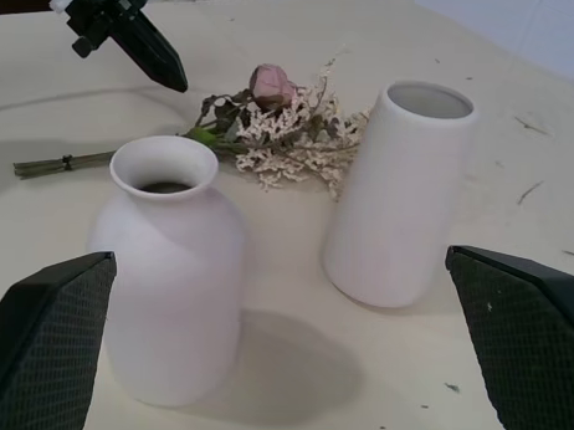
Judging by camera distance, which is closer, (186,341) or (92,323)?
(92,323)

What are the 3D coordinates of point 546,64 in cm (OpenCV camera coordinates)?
(35.8, -21.0, 71.1)

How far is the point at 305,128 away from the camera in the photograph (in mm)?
405

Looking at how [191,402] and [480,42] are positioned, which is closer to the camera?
[191,402]

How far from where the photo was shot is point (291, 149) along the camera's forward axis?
16.47 inches

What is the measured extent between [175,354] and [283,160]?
0.229 metres

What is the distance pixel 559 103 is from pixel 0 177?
62.4 cm

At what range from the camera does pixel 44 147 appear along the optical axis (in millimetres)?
426

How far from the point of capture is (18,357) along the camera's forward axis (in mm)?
60

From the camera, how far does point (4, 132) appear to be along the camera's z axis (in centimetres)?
43.8

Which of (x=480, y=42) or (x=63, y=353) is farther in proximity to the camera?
(x=480, y=42)

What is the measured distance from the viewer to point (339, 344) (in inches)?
12.14

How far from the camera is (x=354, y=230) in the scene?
1.070 ft

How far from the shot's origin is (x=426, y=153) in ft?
0.910

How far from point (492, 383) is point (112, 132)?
17.16 inches

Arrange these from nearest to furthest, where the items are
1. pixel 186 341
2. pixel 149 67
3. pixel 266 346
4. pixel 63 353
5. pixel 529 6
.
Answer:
pixel 63 353 < pixel 186 341 < pixel 266 346 < pixel 149 67 < pixel 529 6

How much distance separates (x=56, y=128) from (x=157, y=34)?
0.507ft

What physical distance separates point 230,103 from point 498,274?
1.177 ft

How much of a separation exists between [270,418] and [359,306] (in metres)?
0.103

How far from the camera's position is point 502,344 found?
0.280 feet

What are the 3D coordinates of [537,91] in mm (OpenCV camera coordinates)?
(314, -156, 645)

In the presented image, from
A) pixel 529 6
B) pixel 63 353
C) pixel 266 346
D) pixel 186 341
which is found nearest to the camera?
pixel 63 353

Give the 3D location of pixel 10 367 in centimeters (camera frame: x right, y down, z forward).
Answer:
(-3.4, 1.9, 5.8)
